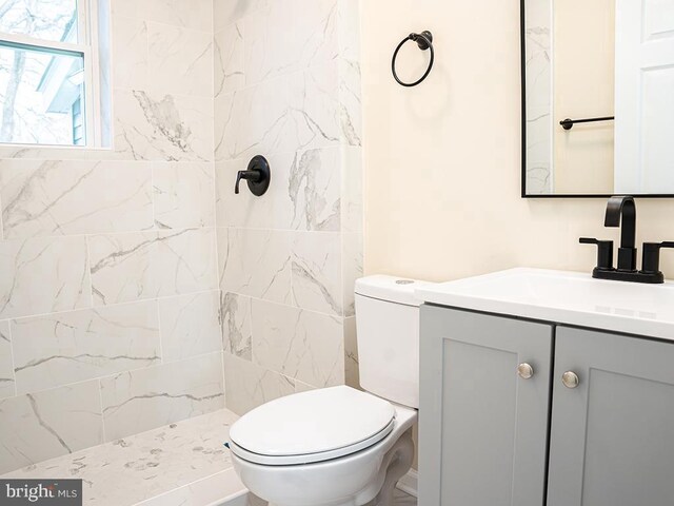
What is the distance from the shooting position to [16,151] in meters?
2.06

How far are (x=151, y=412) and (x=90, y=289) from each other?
63 cm

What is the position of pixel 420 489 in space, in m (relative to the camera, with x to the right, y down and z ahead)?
(0.20, 0.57, 1.32)

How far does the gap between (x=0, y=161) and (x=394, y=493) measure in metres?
1.89

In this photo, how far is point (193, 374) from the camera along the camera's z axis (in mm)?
2580

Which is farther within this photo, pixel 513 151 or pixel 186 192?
pixel 186 192

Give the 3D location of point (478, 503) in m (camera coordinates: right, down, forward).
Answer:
(0.31, 0.55, 1.21)

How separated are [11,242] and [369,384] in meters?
1.44

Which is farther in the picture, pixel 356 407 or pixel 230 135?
pixel 230 135

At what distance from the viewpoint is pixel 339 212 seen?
1974 millimetres

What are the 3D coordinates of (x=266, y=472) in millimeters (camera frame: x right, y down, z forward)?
(-174, 546, 1359)

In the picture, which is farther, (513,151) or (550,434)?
(513,151)

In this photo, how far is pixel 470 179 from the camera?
172 centimetres

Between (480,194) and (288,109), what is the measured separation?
87 centimetres

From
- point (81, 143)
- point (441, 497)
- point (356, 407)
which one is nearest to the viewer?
point (441, 497)

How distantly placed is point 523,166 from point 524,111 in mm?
154

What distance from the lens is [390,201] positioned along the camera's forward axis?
197 centimetres

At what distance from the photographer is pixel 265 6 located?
2217 mm

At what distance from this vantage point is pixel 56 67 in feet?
7.50

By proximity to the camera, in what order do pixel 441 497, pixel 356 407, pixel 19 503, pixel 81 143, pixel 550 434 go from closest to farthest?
pixel 550 434
pixel 441 497
pixel 356 407
pixel 19 503
pixel 81 143

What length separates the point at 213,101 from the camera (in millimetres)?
2574

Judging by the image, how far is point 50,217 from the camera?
2.14 metres

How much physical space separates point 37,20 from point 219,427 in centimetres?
189
